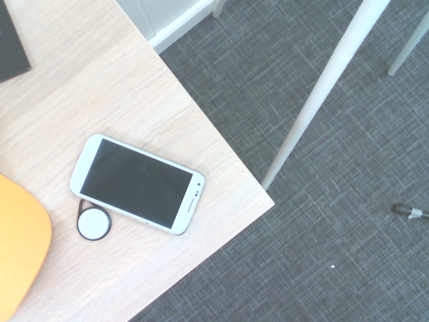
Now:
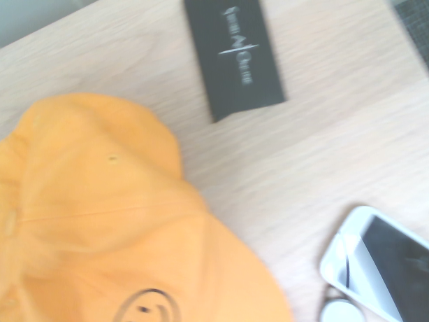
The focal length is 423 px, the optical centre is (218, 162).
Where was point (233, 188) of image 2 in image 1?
[2, 141]
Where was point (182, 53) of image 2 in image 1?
out of view
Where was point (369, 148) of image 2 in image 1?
[100, 92]
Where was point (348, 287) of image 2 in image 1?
[92, 196]
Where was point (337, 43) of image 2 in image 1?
[64, 19]
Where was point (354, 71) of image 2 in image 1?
[80, 37]
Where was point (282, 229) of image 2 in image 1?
[43, 165]
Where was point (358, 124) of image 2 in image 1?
[89, 75]
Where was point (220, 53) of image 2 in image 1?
out of view
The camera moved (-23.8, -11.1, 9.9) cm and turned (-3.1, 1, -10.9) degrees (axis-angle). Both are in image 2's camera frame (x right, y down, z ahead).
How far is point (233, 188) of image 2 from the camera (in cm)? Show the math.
Same point in image 1: (2, 141)
Lens distortion: small
Without the rotation = (2, 141) rotated by (3.1, -1, 10.9) degrees = (1, 76)
Disparity in x = 1 - 233 = -232 px
Pixels from centre = 1 - 218 = -217 px
Depth = (focal length * move right - pixels from centre * move ahead) / disparity = (423 * (-23.8) - (-217) * 9.9) / (-232) = (-10067.4 - (-2148.3)) / (-232) = -7919.1 / (-232) = 34.1 cm
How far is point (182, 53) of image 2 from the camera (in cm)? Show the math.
Same point in image 1: out of view, so can't triangulate
Estimated depth ≈ 34.7 cm
